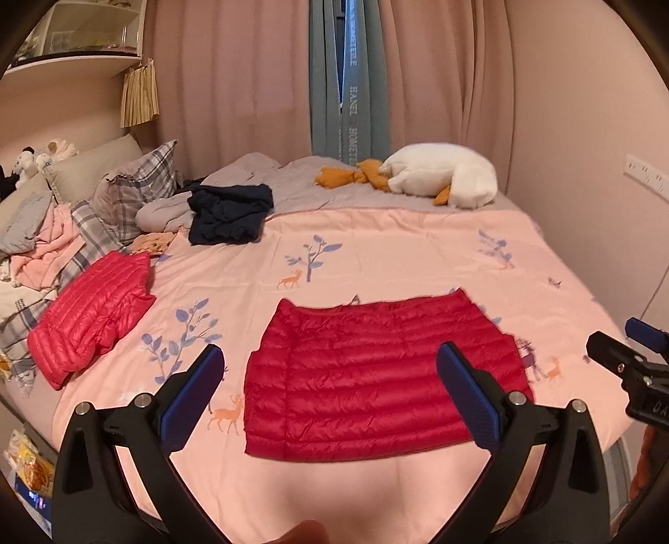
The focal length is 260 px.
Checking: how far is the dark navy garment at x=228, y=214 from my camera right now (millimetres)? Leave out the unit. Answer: 764
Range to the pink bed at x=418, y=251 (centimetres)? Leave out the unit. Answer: 71.9
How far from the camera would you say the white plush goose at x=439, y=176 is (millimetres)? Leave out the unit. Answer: 849
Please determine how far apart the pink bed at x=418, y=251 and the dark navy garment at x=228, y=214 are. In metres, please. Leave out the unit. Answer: 0.597
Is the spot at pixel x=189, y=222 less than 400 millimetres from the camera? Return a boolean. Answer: false
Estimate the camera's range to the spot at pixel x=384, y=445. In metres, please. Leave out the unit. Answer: 0.259
